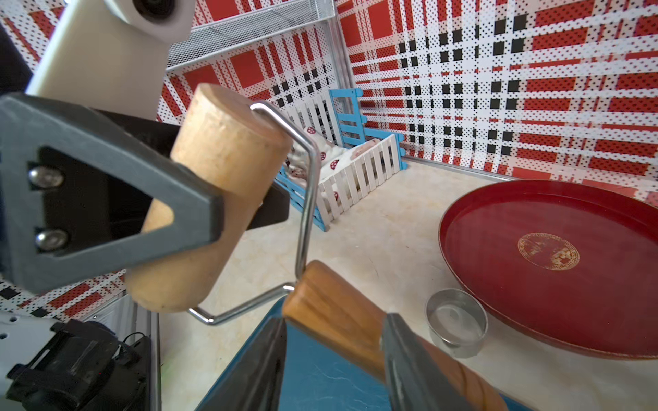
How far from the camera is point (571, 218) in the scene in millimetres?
388

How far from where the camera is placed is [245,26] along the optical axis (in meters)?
0.520

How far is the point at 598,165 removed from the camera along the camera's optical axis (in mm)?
427

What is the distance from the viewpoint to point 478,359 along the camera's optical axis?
28.1 centimetres

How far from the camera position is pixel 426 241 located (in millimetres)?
440

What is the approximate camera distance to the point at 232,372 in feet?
0.222

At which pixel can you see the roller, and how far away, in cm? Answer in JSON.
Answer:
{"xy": [231, 142], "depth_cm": 8.0}

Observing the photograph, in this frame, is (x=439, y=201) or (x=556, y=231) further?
(x=439, y=201)

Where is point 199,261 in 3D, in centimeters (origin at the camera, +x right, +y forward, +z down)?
(-5.5, 9.6, 2.3)

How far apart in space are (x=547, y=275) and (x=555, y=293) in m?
0.027

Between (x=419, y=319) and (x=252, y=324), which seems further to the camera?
(x=252, y=324)

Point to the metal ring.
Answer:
[456,322]

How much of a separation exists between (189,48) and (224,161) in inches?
21.58

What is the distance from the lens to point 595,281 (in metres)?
0.307

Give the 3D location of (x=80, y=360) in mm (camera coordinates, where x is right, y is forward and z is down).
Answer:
(-309, 283, 182)

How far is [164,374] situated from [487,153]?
0.789 m

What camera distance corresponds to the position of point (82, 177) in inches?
3.52

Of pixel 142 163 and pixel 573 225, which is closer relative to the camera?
pixel 142 163

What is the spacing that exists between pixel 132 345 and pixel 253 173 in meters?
0.555
